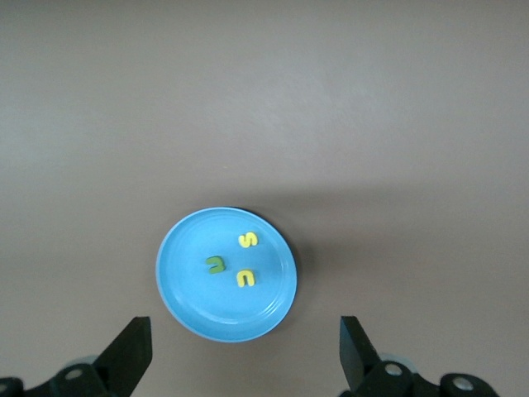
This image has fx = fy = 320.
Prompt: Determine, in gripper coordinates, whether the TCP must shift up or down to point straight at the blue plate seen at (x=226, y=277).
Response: down

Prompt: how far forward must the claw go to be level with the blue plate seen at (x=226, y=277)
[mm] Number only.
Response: 290

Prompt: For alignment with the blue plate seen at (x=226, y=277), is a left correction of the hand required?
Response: yes

